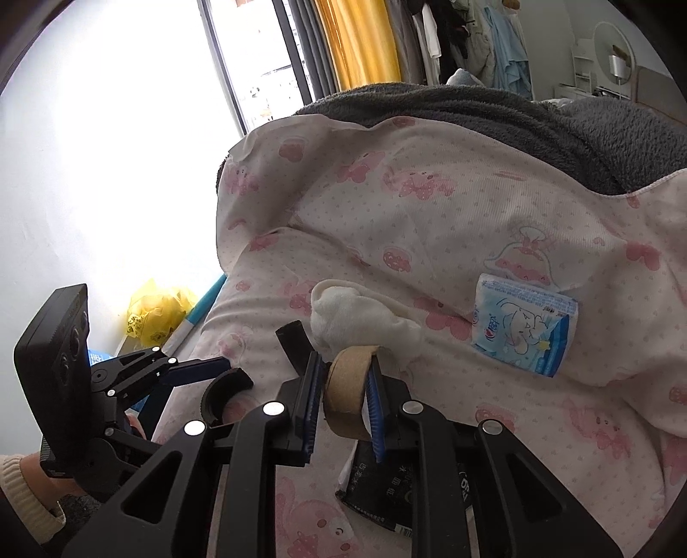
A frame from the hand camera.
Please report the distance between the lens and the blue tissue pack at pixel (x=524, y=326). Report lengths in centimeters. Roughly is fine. 14
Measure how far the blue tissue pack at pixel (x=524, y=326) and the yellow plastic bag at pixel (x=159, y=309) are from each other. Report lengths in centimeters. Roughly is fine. 109
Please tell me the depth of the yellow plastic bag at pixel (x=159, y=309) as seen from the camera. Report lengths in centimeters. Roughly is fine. 85
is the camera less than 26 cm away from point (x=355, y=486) yes
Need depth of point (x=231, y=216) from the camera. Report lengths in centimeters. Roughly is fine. 33
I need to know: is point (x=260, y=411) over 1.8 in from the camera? yes
